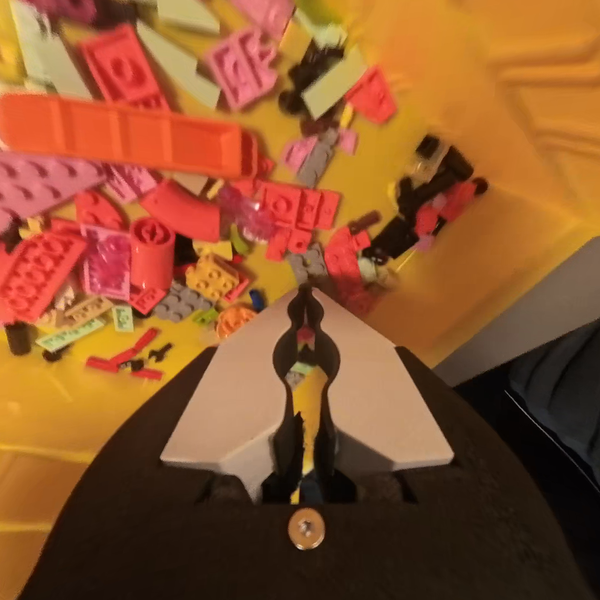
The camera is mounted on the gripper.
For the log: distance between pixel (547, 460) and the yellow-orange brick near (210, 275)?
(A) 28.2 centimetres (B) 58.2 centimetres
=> (B)
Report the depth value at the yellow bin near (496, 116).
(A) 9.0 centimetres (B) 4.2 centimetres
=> (A)
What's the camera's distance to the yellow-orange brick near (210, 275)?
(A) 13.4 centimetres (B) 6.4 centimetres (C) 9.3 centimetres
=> (A)
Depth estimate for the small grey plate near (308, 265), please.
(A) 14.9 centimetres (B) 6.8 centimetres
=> (A)
